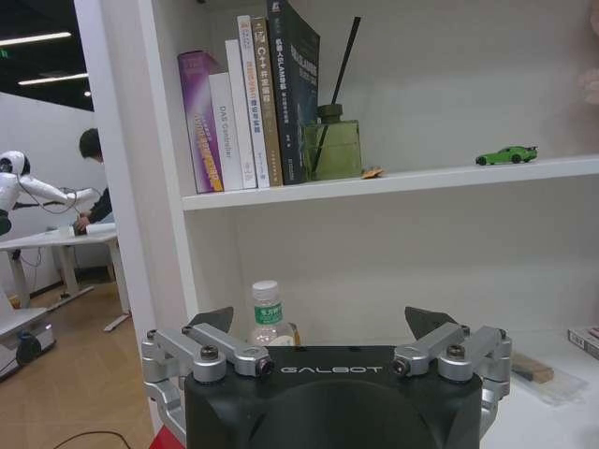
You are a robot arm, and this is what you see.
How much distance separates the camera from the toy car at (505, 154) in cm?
52.8
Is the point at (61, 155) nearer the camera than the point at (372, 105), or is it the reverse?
point at (372, 105)
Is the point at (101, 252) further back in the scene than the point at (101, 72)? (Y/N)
Y.
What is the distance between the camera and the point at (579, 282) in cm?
70.2
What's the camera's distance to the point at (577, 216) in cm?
68.2
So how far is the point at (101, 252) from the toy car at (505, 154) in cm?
447.0
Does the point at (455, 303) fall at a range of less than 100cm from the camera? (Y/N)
Y.
